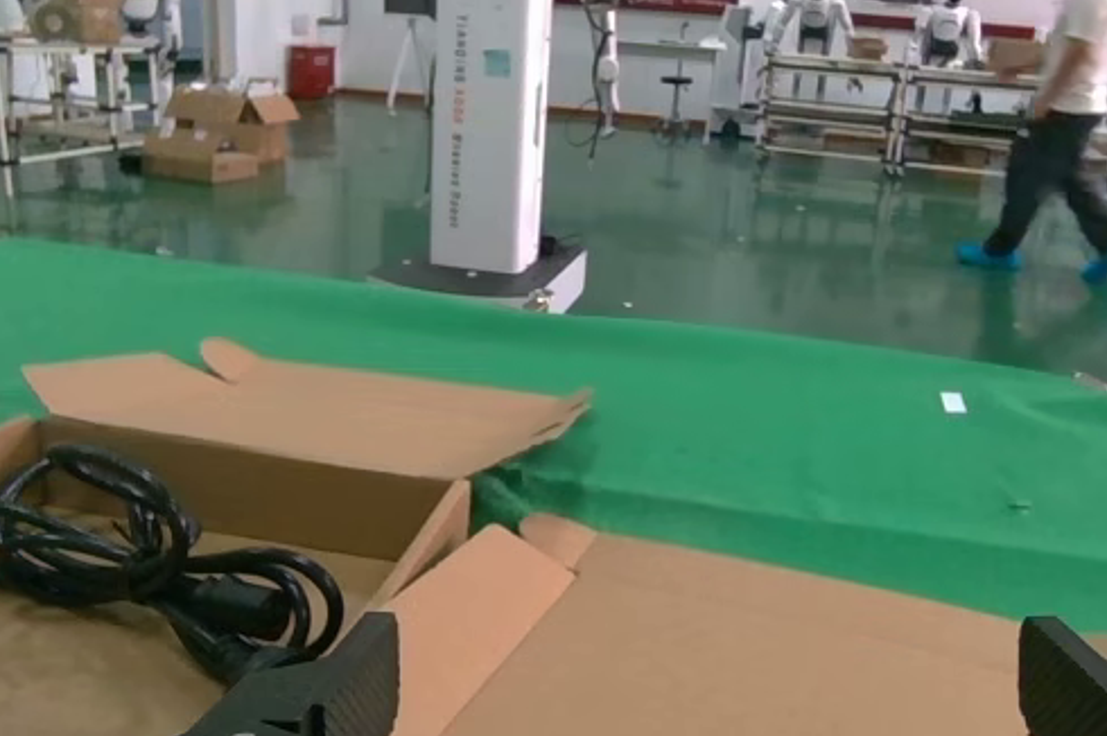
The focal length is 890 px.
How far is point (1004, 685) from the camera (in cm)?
38.4
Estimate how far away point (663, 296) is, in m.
3.450
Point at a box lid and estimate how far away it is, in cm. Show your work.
Pixel: (362, 421)
Edges: (30, 366), (545, 440)
Apparent size = sqrt((545 - 30)**2 + (440 - 366)**2) = 520 px
True size ~ 33.3 cm
Distance = focal length * true size / apparent size = 890 * 33.3 / 520 = 57.0 cm
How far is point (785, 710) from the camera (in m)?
0.359
